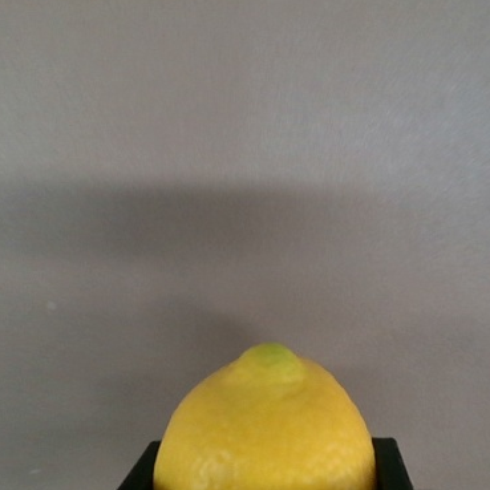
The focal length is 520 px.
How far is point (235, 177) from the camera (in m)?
0.210
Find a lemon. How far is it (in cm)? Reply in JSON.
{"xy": [266, 481], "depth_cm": 12.6}
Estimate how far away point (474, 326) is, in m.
0.218
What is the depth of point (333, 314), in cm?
21.9
